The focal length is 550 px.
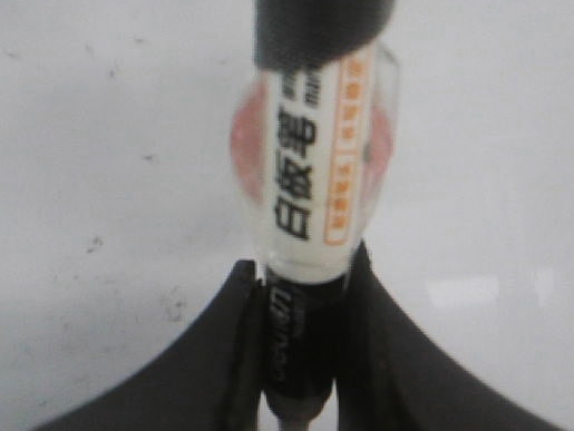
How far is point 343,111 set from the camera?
0.087m

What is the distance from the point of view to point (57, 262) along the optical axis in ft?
0.702

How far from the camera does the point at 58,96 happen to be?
18.3 cm

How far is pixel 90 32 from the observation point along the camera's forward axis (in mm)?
173

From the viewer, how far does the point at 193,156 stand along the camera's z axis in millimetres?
196

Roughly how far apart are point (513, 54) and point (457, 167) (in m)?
0.045

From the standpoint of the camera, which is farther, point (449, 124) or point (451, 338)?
point (451, 338)

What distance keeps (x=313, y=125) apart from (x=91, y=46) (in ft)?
0.385

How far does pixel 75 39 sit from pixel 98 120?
0.027 metres

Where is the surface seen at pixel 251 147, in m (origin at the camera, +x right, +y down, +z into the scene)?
(-0.007, -0.012, 0.100)

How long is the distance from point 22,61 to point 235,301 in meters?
0.123

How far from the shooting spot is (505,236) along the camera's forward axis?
21.9 cm

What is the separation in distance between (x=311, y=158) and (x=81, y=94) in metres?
0.121

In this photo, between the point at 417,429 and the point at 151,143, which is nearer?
the point at 417,429

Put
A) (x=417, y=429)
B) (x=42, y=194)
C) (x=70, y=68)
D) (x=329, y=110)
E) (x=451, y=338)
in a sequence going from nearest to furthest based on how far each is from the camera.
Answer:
(x=417, y=429)
(x=329, y=110)
(x=70, y=68)
(x=42, y=194)
(x=451, y=338)

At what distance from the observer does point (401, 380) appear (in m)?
0.076

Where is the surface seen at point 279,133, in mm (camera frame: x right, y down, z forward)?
(-1, -14, 91)

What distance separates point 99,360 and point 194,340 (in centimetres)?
16.8

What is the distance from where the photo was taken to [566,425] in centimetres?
27.2

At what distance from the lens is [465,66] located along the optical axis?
0.603ft

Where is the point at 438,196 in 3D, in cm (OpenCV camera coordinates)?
(5.8, -0.7, 20.9)

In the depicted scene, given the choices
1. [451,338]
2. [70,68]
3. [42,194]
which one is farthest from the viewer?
[451,338]

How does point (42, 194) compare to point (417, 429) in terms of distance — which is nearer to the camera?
point (417, 429)
